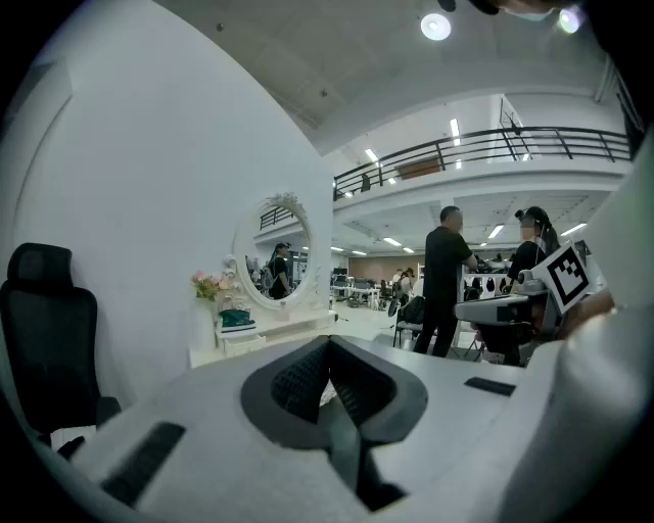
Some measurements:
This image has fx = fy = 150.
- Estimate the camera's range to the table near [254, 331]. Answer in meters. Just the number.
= 0.630
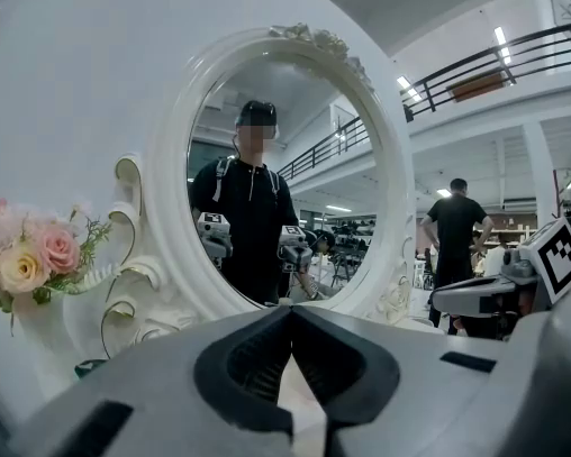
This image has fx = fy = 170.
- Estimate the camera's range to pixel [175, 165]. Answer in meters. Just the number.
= 0.183
